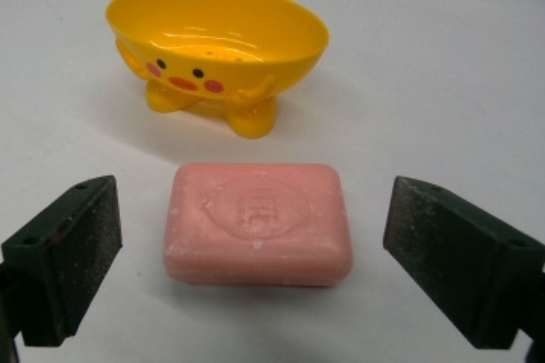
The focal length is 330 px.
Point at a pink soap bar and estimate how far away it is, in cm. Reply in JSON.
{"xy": [258, 227], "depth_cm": 13.4}
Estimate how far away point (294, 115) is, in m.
0.211
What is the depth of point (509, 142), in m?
0.193
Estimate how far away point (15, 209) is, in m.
0.177
